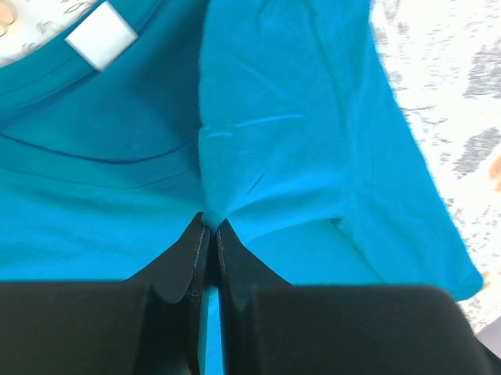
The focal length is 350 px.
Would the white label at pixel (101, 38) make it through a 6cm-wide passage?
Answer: yes
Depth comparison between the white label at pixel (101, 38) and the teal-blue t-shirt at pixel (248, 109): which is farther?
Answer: the teal-blue t-shirt
